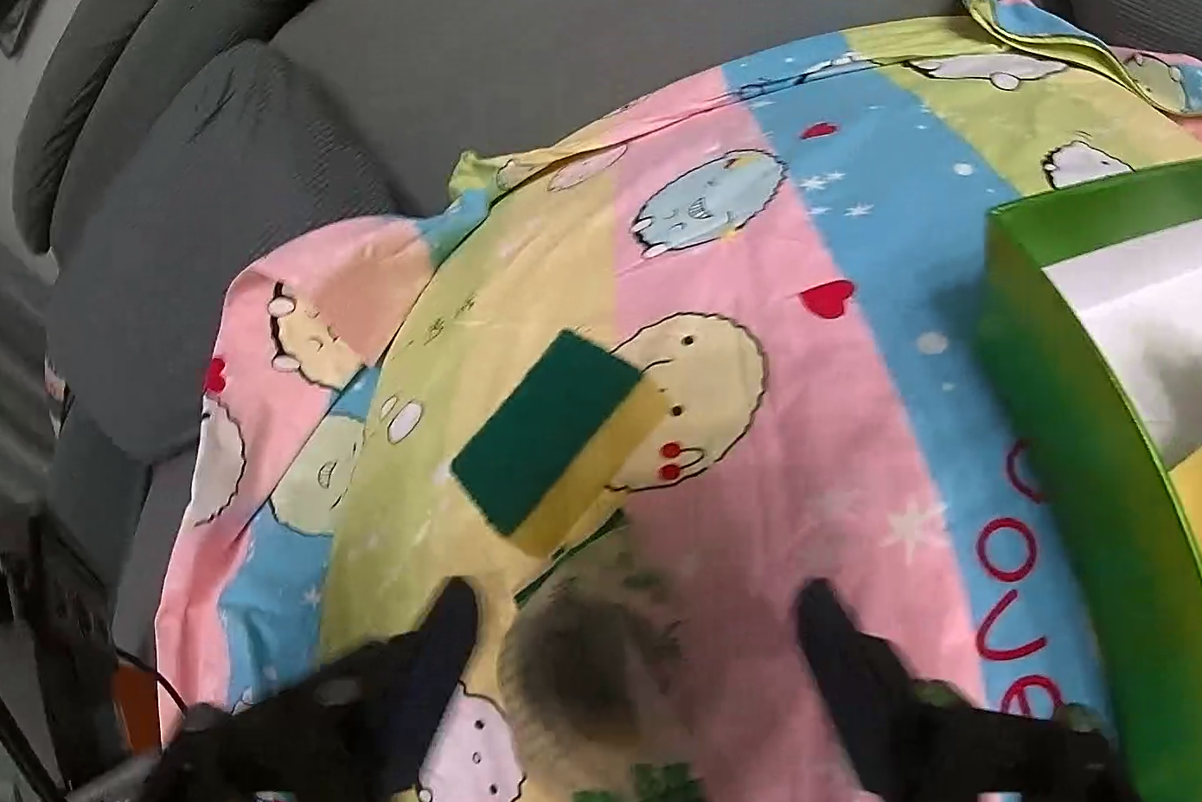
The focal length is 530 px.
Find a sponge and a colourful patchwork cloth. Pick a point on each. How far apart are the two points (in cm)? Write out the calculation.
Sponge: at (583, 408), depth: about 21.5 cm
Colourful patchwork cloth: at (765, 232), depth: about 25.7 cm
Difference across the image: about 13.1 cm
Depth difference = 25.7 - 21.5 = 4.2 cm
Distance = sqrt(difference across the image^2 + depth difference^2) = sqrt(13.1^2 + 4.2^2) = 13.8 cm
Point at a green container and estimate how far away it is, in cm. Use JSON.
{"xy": [1096, 455], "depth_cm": 10.1}
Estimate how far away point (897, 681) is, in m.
0.073
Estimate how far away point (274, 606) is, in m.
0.297
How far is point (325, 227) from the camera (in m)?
0.355
